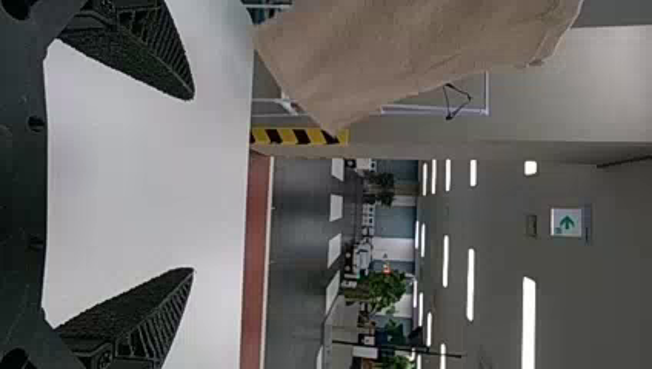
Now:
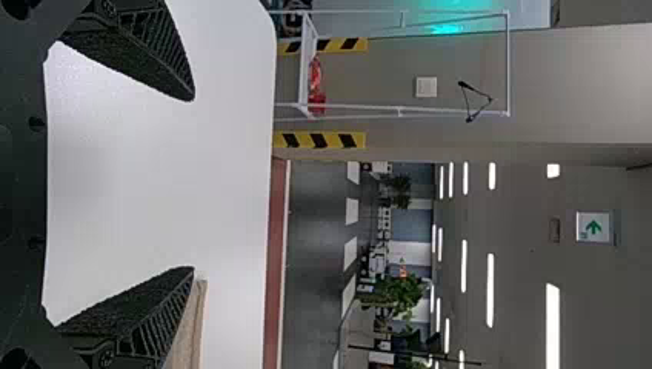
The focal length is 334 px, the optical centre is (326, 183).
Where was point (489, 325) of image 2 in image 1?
[469, 318]
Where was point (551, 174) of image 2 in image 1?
[528, 171]
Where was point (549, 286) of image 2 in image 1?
[526, 280]
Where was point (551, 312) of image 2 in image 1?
[527, 305]
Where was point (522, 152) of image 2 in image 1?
[500, 150]
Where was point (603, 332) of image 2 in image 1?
[575, 323]
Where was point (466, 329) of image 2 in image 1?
[447, 323]
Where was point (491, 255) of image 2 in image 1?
[471, 250]
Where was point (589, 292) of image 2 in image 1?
[563, 285]
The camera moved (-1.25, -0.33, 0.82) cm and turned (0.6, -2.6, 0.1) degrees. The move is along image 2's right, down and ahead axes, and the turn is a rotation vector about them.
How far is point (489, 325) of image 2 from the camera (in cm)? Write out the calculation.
Match in image 1: (469, 318)
Lens distortion: small
Corrected for the turn = (469, 318) rotated by (-0.6, 2.6, -0.1) degrees = (488, 325)
Shift in x = 488 − 489 = -1 px, too small to triangulate
Depth ≈ 587.2 cm
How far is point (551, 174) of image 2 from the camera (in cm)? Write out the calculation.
Match in image 1: (528, 171)
Lens distortion: small
Corrected for the turn = (528, 171) rotated by (-0.6, 2.6, -0.1) degrees = (549, 174)
Shift in x = 549 − 551 = -2 px, too small to triangulate
Depth ≈ 369.6 cm
